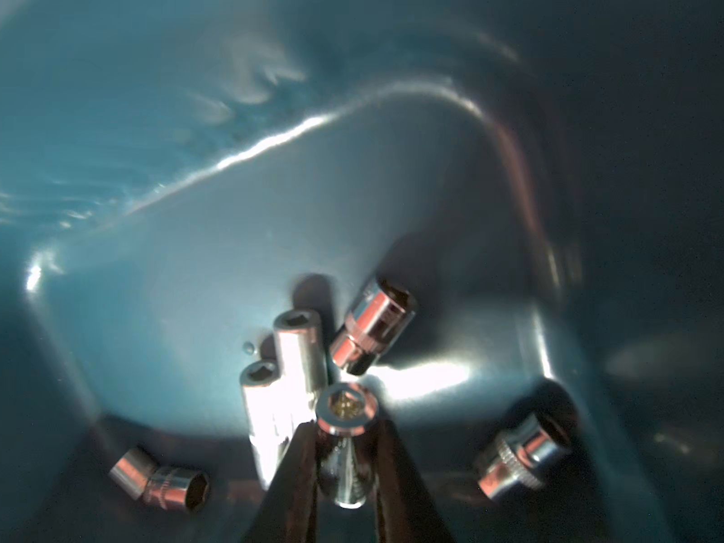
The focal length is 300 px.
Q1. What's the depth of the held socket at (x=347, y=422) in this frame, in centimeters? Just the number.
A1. 8.4

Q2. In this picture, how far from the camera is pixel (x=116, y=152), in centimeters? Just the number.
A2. 8.2

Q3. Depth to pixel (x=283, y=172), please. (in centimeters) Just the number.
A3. 9.9

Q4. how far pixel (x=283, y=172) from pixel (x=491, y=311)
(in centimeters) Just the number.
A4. 7.9

